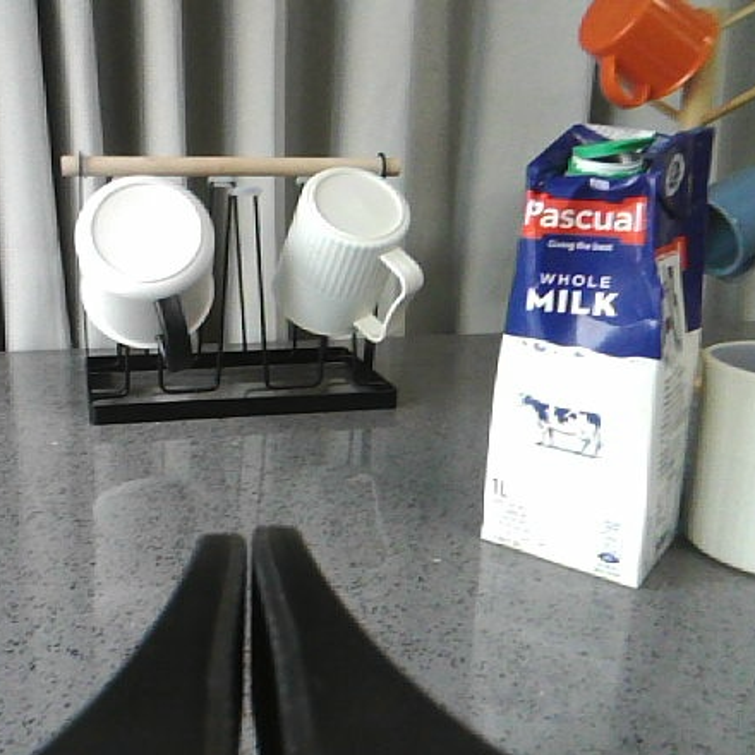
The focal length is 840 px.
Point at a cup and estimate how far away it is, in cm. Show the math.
Position in the image: (340, 253)
Edge pixels: (329, 335), (381, 179)
Size in pixels = √((381 - 329)² + (335 - 179)²) = 164 px
Actual size ≈ 11.6 cm
Distance = focal length · actual size / size in pixels = 840 · 11.6 / 164 = 59.4 cm
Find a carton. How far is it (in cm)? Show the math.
Position in the image: (599, 350)
Edge pixels: (571, 566), (620, 178)
Size in pixels = √((620 - 571)² + (566 - 178)²) = 391 px
Actual size ≈ 17.7 cm
Distance = focal length · actual size / size in pixels = 840 · 17.7 / 391 = 38.0 cm
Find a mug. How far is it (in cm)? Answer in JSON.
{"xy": [649, 43], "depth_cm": 61.5}
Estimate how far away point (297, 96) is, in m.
0.786
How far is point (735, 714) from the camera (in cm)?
30.6
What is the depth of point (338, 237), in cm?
55.1
